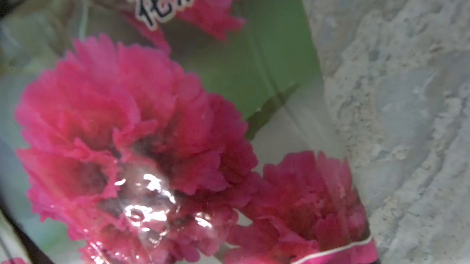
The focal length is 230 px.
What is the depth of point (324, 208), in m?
0.080
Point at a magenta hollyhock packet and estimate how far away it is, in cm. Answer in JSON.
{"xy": [154, 143], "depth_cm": 7.2}
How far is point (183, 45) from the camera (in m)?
0.062
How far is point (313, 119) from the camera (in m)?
0.069
